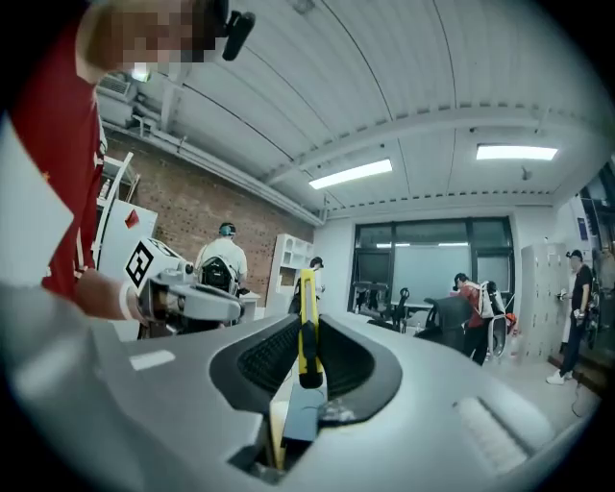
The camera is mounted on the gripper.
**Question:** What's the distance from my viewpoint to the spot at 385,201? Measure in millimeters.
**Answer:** 2892 mm

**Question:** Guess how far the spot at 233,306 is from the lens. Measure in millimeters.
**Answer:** 172 mm

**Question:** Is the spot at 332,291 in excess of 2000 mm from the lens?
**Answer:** yes

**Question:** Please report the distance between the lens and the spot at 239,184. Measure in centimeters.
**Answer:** 230.1 cm

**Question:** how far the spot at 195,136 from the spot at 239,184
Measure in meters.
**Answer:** 1.093 m

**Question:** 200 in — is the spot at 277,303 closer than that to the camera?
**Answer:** yes

